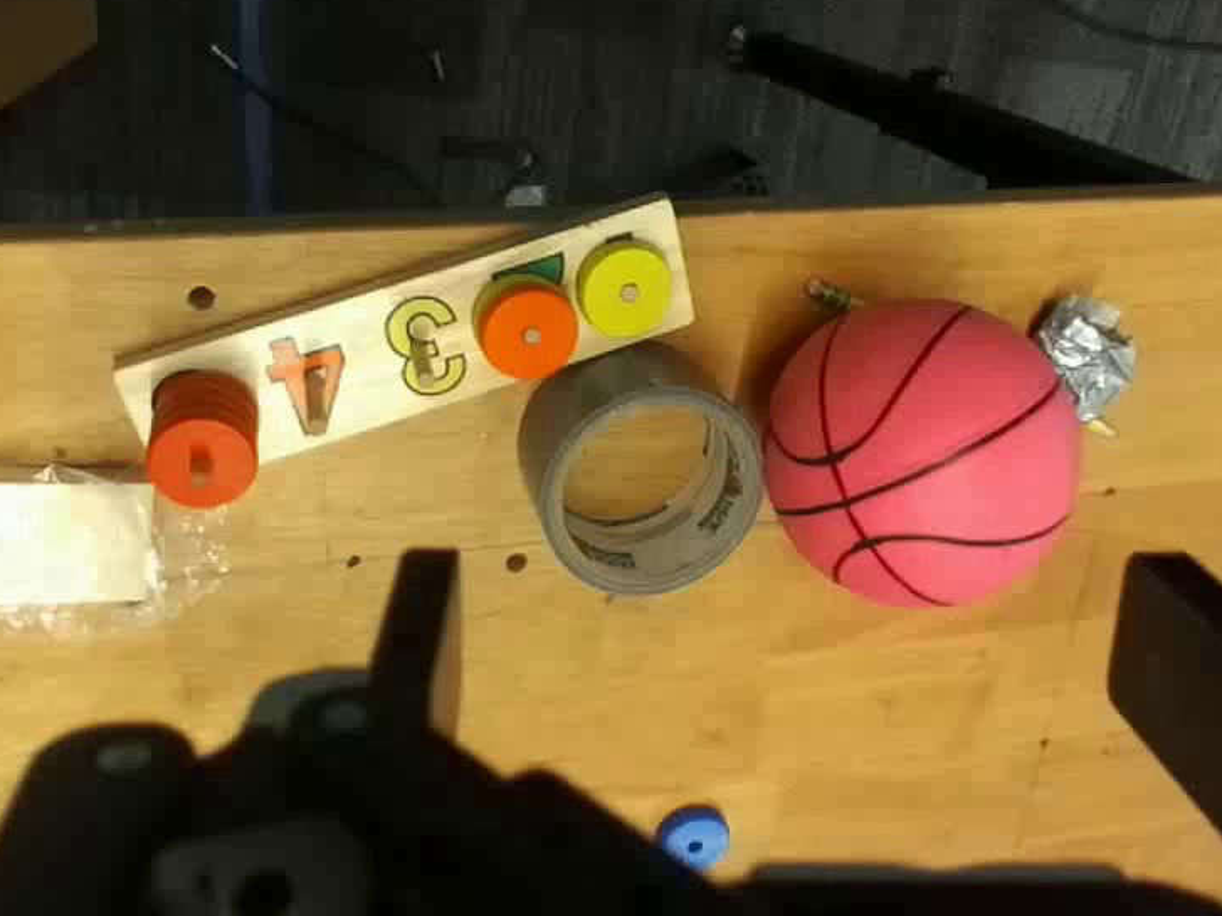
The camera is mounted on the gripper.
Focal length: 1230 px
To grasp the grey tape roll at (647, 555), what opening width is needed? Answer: Best guess: 9.2 centimeters.
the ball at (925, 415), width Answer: My estimate is 11.5 centimeters.
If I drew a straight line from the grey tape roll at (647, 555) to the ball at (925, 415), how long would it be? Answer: 13.9 centimeters or so.
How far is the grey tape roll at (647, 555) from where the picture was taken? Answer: It's roughly 52.3 centimeters from the lens.
